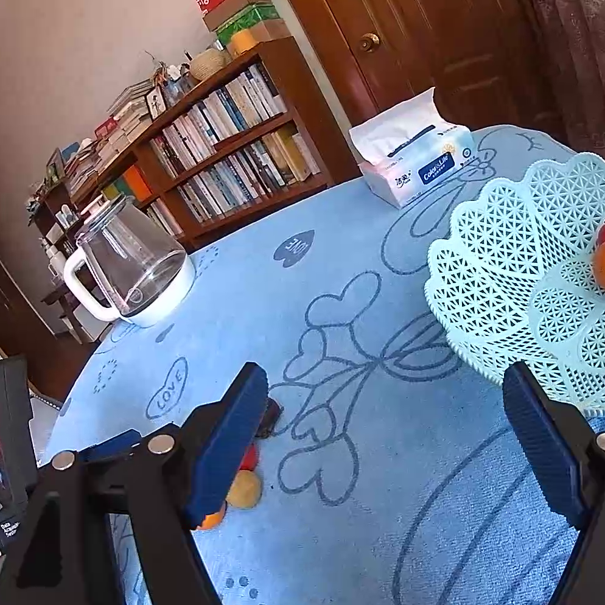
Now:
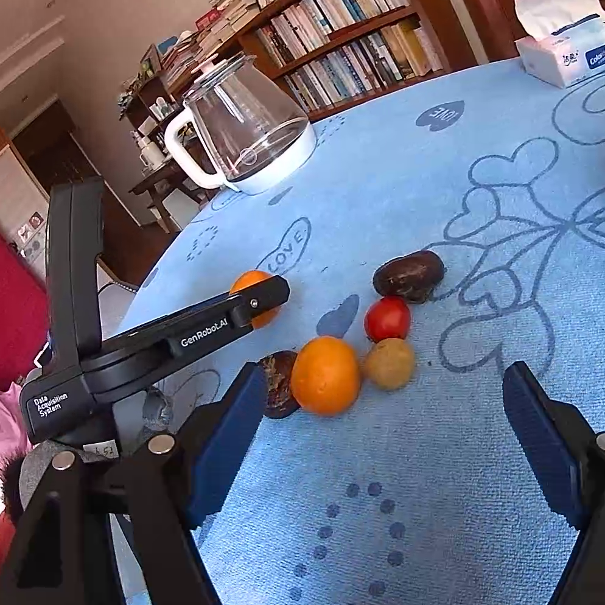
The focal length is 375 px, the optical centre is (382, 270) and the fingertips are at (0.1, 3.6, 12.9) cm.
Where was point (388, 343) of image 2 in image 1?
[242, 474]
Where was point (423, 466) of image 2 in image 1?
[272, 565]
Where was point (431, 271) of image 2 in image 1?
[272, 411]
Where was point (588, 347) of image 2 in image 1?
[384, 469]
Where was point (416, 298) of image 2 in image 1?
[261, 435]
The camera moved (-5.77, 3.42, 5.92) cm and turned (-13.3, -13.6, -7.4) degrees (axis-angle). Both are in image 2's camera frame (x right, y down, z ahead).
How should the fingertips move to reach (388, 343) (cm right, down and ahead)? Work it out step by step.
Same point in image 1: (242, 474)
Lens distortion: too large to triangulate
Depth ≈ 18.8 cm
Right of the camera = (x − centre x) × depth / focal length = (388 − 382) × 18.8 / 375 = 0.3 cm
Down from the camera = (y − centre y) × depth / focal length = (343 − 270) × 18.8 / 375 = 3.7 cm
Offset = (right, down, depth) − fingertips = (0.3, 3.7, 18.8) − (0.1, 3.6, 12.9) = (0.2, 0.1, 5.9) cm
Between the fingers? no
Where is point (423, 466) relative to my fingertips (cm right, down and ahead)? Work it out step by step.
Same point in image 1: (272, 565)
Lens distortion: too large to triangulate
Depth ≈ 15.2 cm
Right of the camera ≈ 1.9 cm
Down from the camera ≈ 8.8 cm
Offset = (right, down, depth) − fingertips = (1.9, 8.8, 15.2) − (0.1, 3.6, 12.9) = (1.8, 5.2, 2.3) cm
Between the fingers? no
